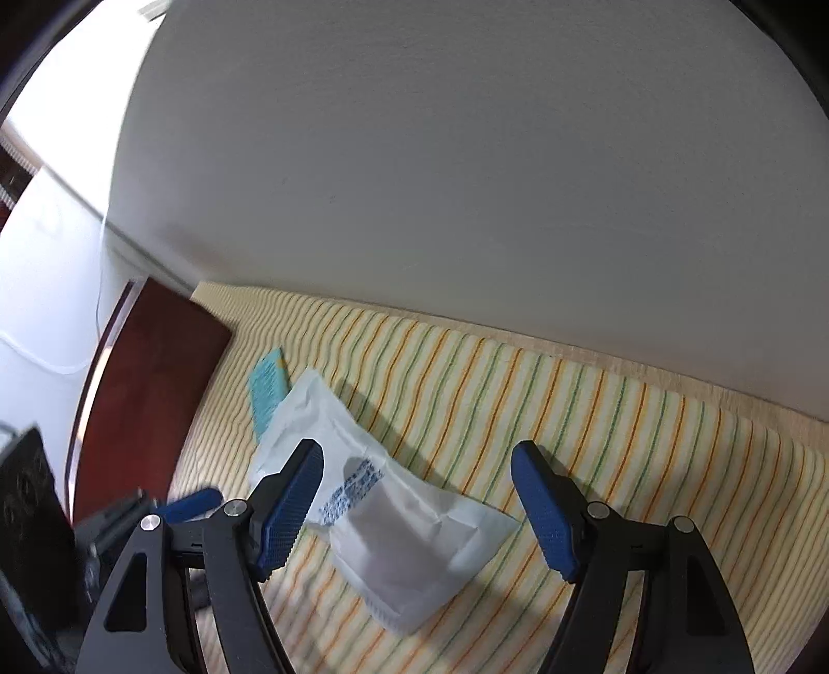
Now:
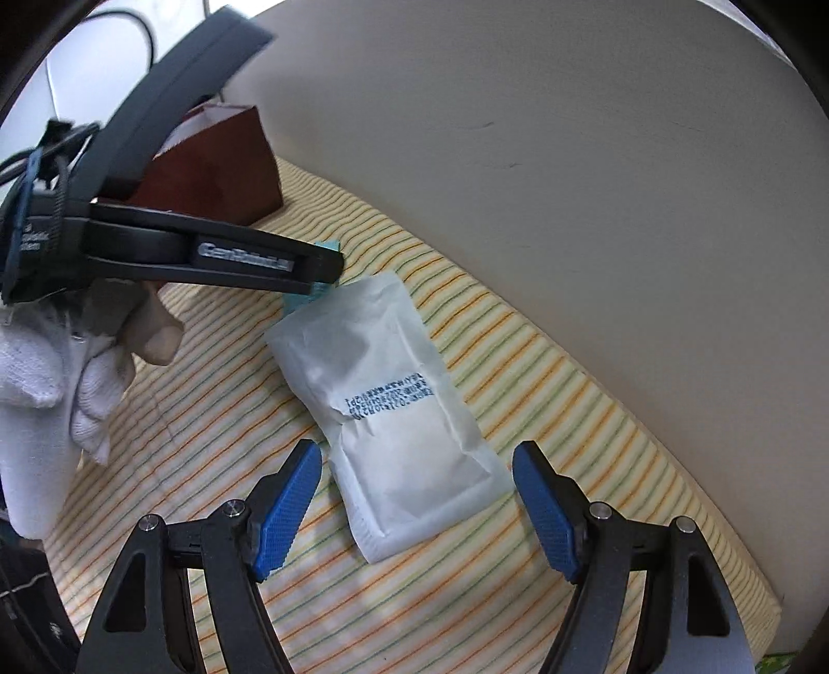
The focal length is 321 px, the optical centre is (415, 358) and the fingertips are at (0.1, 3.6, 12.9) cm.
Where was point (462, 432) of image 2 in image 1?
[431, 499]
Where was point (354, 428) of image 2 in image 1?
[335, 533]
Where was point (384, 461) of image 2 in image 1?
[368, 556]
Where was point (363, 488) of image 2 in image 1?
[365, 582]
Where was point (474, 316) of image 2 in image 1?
[409, 359]
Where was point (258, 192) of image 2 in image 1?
[201, 339]
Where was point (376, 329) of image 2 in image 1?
[319, 432]
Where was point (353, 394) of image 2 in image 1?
[323, 502]
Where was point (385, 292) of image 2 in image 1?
[309, 393]
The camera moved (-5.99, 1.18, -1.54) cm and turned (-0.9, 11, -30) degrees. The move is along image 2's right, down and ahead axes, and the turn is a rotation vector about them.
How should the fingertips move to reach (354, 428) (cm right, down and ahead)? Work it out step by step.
Same point in image 1: (335, 533)
Lens distortion: too large to triangulate
Estimated depth ≈ 11.7 cm
Right of the camera = (x − centre x) × depth ÷ focal length = (354 − 415) × 11.7 ÷ 321 = -2.2 cm
Down from the camera = (y − centre y) × depth ÷ focal length = (428 − 358) × 11.7 ÷ 321 = 2.6 cm
Offset = (right, down, depth) − fingertips = (-2.2, 2.6, 11.7) − (0.1, 3.6, 12.9) = (-2.3, -1.0, -1.2) cm
Would closing now pinch that exact spot? maybe
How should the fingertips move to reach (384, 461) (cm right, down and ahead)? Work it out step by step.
Same point in image 1: (368, 556)
Lens distortion: too large to triangulate
Estimated depth ≈ 11.1 cm
Right of the camera = (x − centre x) × depth ÷ focal length = (384 − 415) × 11.1 ÷ 321 = -1.1 cm
Down from the camera = (y − centre y) × depth ÷ focal length = (461 − 358) × 11.1 ÷ 321 = 3.6 cm
Offset = (right, down, depth) − fingertips = (-1.1, 3.6, 11.1) − (0.1, 3.6, 12.9) = (-1.2, 0.0, -1.8) cm
Would closing now pinch that exact spot? yes
